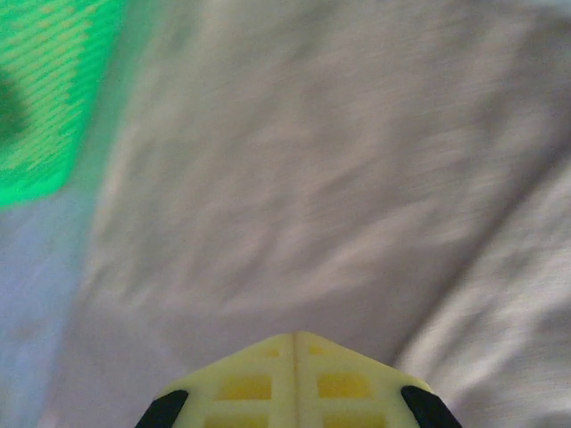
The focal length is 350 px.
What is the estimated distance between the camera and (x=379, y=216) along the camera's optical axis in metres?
0.155

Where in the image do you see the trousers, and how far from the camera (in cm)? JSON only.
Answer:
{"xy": [339, 179], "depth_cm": 16.2}

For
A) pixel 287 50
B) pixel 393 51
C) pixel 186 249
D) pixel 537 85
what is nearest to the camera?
pixel 537 85

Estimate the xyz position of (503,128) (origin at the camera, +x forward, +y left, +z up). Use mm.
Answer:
(129, -81, 32)

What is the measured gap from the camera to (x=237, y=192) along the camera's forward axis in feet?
0.621

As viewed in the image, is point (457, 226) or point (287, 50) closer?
point (457, 226)

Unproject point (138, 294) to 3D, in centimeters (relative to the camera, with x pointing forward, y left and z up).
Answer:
(23.9, 10.3, -5.6)

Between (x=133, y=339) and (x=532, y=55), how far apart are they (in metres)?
0.277

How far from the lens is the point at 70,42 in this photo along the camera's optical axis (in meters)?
0.188

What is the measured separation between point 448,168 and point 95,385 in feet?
1.006

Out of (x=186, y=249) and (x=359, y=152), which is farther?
(x=186, y=249)

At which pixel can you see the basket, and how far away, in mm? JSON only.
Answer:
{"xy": [49, 98], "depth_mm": 198}

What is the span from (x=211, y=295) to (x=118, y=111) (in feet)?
0.440

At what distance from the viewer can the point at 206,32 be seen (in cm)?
18.6

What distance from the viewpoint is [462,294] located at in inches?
5.63

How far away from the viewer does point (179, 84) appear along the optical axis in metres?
0.199

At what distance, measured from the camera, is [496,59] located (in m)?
0.128

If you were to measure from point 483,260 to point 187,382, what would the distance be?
0.397ft

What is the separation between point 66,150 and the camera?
0.236m
